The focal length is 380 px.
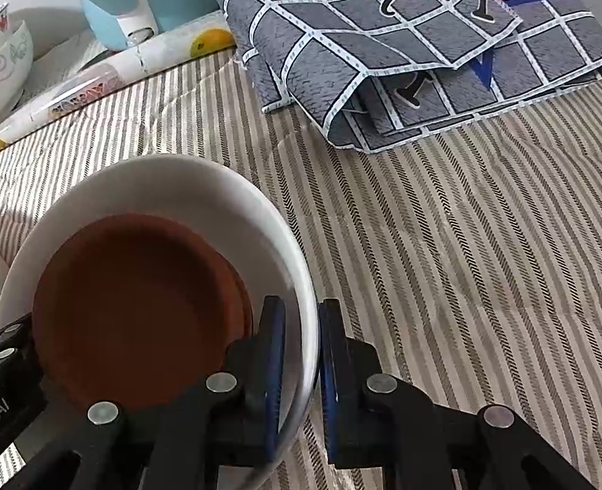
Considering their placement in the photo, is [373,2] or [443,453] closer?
[443,453]

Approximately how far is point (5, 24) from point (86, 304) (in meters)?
0.385

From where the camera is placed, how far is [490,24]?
19.9 centimetres

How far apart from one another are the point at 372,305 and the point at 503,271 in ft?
0.223

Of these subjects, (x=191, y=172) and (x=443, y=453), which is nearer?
(x=443, y=453)

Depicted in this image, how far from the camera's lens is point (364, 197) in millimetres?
197

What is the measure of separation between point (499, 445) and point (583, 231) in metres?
0.164

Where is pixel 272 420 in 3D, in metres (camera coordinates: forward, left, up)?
(0.074, 0.006, -0.037)

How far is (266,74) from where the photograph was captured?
223mm

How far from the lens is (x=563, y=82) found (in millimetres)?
194

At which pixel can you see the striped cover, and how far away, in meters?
[510, 253], 0.171 meters

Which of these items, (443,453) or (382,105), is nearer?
(443,453)

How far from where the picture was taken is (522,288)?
0.532 feet

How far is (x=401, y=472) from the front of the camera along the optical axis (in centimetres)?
5.6

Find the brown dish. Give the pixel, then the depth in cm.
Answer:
(133, 310), 11.8 cm

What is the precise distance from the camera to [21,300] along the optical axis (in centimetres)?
11.7

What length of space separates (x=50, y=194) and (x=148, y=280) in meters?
0.193

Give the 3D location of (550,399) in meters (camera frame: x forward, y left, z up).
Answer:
(0.137, -0.113, -0.074)

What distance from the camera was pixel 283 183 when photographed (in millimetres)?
210
